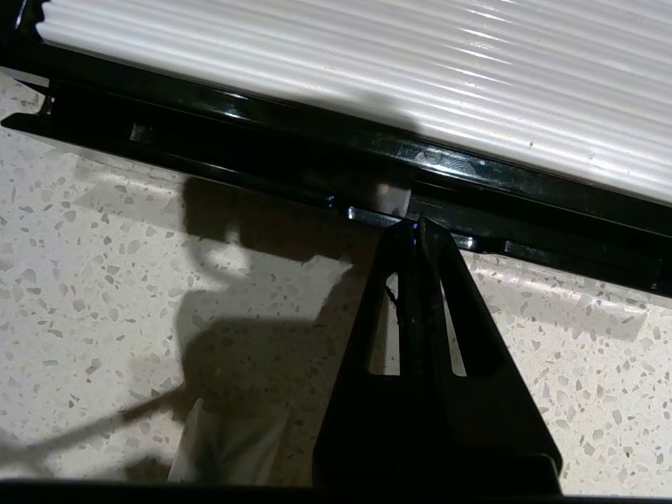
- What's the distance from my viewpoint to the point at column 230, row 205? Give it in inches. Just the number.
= 6.6
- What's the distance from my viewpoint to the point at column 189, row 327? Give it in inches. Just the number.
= 6.5
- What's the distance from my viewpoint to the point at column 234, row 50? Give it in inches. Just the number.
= 4.1
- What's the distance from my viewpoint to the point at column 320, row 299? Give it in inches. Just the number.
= 6.5
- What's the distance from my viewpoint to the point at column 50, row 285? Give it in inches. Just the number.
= 6.5
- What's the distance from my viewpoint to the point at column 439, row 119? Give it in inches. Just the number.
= 4.1
